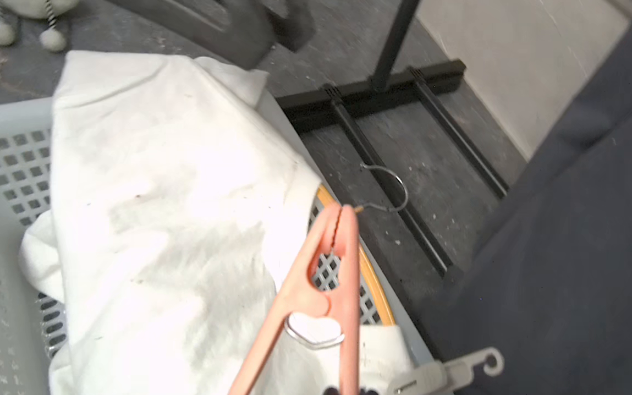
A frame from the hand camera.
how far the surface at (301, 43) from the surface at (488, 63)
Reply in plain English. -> Straight-line distance, the surface at (301, 43) to the surface at (488, 63): 22.0 in.
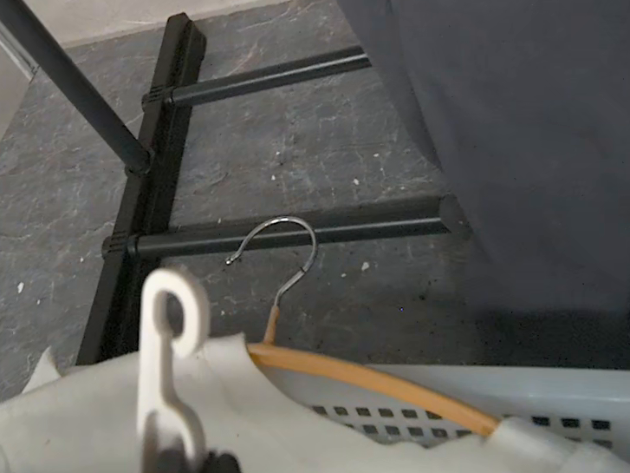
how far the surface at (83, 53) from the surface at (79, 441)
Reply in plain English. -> Straight-line distance, the surface at (83, 53) to the surface at (79, 441): 21.2 in.
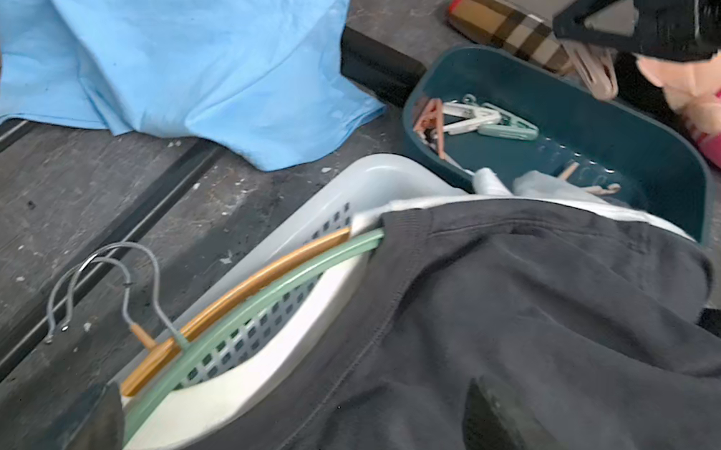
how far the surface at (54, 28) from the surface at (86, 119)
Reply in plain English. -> Straight-line distance, the surface at (54, 28) to the surface at (86, 119): 3.2 in.
